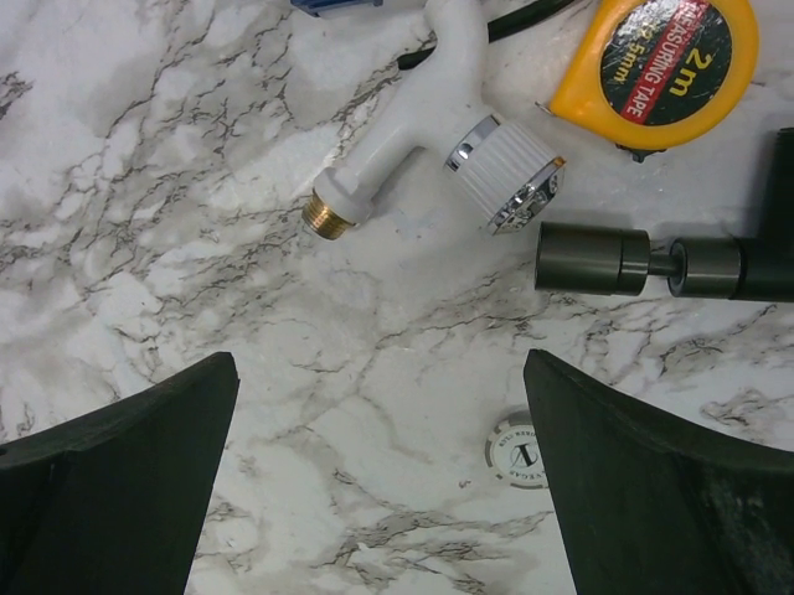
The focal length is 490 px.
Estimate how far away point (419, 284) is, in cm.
23.0
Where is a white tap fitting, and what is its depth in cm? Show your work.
Location: (433, 138)
Opposite edges: (385, 110), (543, 209)
Size in pixels = √((543 - 385)² + (209 - 110)²) = 186 px
Actual size ≈ 7.1 cm
Distance = focal length · actual size / size in pixels = 490 · 7.1 / 186 = 18.7 cm
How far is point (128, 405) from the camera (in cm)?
10.2
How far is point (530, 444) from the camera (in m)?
0.23
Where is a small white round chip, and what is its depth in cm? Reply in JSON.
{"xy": [519, 449], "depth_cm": 23.6}
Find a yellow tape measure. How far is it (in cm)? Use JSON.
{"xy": [656, 61], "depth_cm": 16.1}
